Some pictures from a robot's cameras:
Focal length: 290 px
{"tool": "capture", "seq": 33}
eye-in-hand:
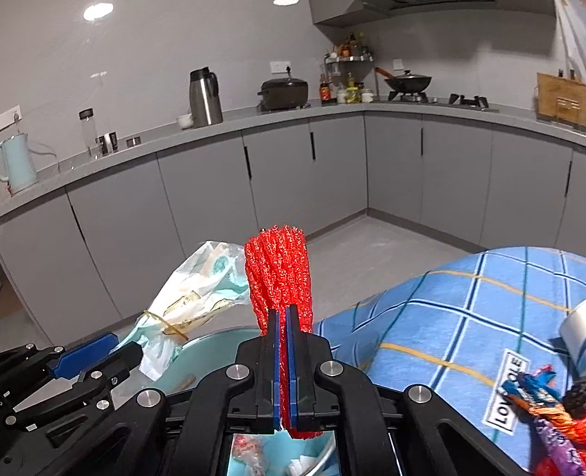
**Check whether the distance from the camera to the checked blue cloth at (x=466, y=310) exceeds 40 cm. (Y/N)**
N

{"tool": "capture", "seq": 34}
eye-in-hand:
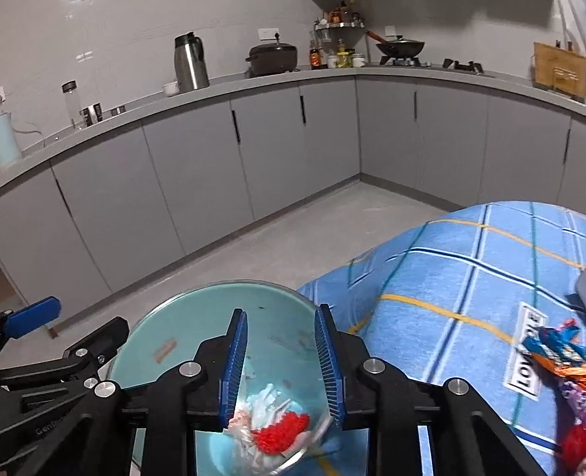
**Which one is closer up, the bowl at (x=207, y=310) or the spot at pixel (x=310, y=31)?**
the bowl at (x=207, y=310)

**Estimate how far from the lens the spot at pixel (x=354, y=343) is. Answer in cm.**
9.5 cm

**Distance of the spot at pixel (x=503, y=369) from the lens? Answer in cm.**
15.6 cm

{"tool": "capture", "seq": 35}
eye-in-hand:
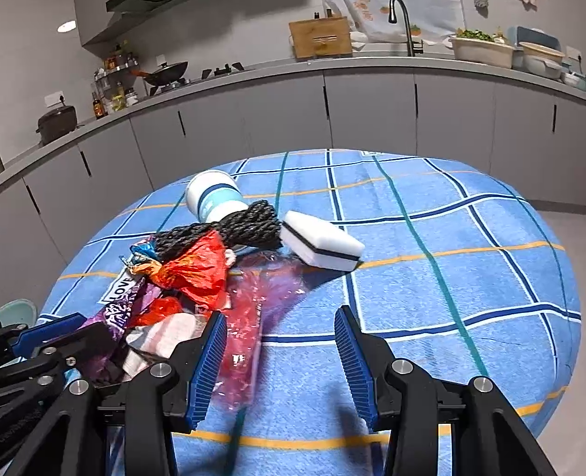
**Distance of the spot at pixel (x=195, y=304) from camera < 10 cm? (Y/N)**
N

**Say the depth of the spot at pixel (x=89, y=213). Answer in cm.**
129.5 cm

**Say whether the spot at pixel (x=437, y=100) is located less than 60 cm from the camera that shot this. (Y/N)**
N

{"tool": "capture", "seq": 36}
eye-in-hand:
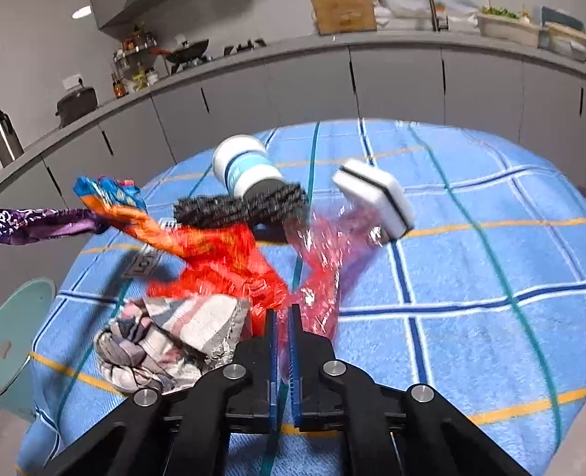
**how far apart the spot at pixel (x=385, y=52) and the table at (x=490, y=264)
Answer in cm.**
123.4 cm

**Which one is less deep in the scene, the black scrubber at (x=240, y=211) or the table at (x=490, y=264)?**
the table

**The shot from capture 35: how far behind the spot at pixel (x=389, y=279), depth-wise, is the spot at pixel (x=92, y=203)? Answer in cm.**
108.5 cm

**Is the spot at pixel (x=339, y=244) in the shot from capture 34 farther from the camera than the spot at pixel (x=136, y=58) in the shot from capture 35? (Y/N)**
N

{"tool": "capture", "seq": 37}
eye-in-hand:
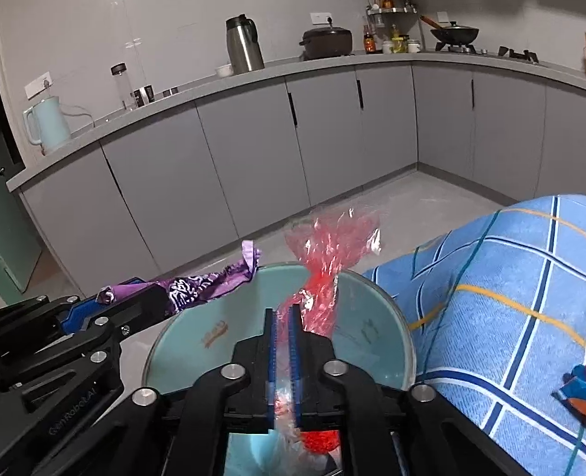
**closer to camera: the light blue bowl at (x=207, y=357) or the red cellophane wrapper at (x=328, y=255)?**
the red cellophane wrapper

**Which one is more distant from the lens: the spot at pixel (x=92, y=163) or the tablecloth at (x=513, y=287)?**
the spot at pixel (x=92, y=163)

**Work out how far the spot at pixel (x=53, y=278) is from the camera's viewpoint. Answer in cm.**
140.5 cm

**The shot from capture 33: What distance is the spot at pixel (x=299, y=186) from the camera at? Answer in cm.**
149.6 cm

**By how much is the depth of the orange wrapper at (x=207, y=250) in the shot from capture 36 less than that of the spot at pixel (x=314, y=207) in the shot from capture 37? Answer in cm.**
126.1 cm

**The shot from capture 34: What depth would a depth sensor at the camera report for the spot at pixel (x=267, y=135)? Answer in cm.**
129.7 cm

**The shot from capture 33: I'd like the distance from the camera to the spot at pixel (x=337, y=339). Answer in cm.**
46.7 cm

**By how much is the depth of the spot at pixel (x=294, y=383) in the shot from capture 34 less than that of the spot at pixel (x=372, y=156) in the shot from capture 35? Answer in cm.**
9.5 cm

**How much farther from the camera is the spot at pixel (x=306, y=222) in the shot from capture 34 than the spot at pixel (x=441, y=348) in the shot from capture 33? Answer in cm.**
129.6 cm

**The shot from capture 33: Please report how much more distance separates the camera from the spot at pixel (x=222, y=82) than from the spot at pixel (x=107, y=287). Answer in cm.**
56.2 cm

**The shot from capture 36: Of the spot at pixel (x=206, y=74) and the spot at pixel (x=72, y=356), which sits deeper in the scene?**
the spot at pixel (x=206, y=74)

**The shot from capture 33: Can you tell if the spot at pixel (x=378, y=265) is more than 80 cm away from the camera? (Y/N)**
Y

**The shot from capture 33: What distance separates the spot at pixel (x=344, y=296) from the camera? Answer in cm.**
126.2 cm

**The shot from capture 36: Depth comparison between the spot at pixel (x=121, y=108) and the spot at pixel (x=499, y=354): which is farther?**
the spot at pixel (x=121, y=108)

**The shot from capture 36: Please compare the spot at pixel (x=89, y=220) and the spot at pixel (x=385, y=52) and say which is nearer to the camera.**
the spot at pixel (x=89, y=220)

